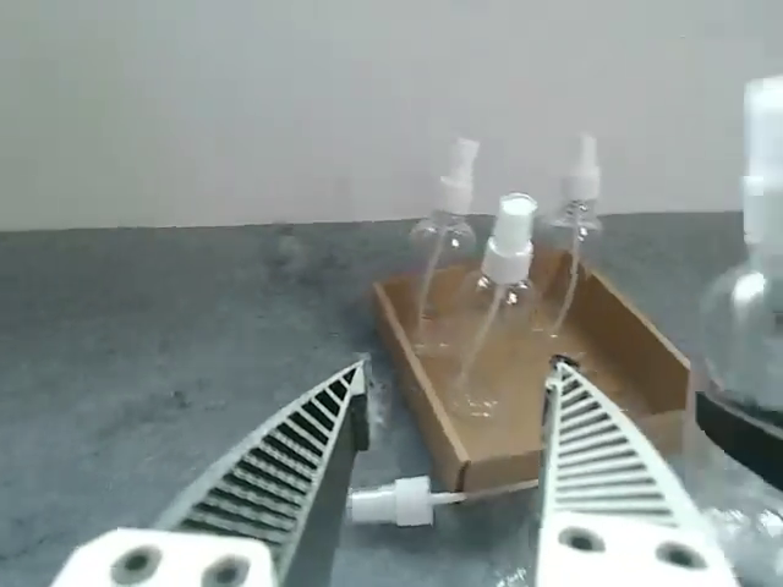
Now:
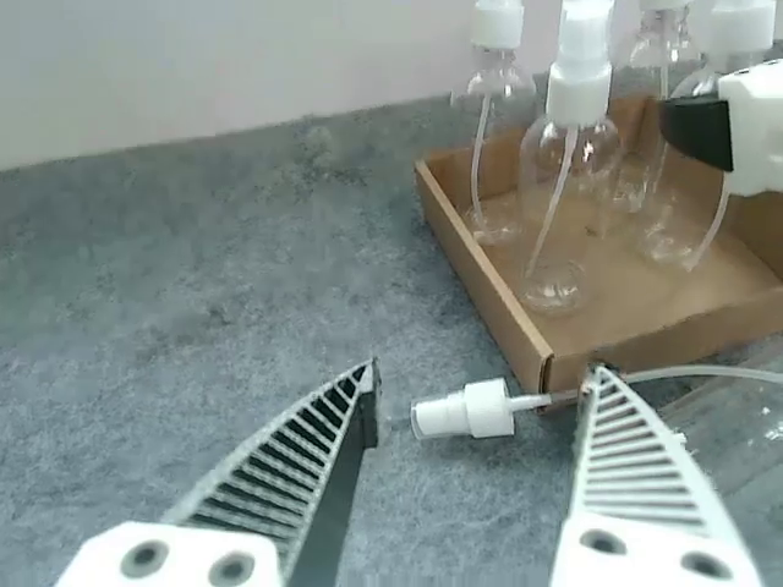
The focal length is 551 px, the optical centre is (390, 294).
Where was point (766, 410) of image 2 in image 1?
hidden
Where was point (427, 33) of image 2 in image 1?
[390, 172]
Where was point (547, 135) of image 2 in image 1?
[481, 285]
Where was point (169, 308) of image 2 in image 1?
[133, 387]
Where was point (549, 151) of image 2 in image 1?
[481, 297]
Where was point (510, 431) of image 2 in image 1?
[430, 521]
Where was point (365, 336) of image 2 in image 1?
hidden
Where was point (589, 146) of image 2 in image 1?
[513, 295]
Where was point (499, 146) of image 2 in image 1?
[442, 276]
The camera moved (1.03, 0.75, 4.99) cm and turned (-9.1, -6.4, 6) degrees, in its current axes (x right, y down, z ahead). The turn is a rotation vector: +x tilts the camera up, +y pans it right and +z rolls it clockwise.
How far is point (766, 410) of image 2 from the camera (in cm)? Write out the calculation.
Match in image 1: hidden, so can't triangulate
Estimated depth ≈ 22.6 cm
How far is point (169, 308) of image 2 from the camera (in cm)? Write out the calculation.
Match in image 1: (133, 387)
Lens distortion: small
Corrected for the turn = (133, 387) rotated by (9.1, 6.4, -6) degrees = (214, 318)
Parallax in x = 214 - 169 = 45 px
Pixels from centre = 214 - 390 = -176 px
Depth = (focal length * move right - pixels from centre * move ahead) / parallax = (551 * 1.03 - (-176) * 4.99) / 45 = (567.53 - (-878.24)) / 45 = 1445.77 / 45 = 32.1 cm
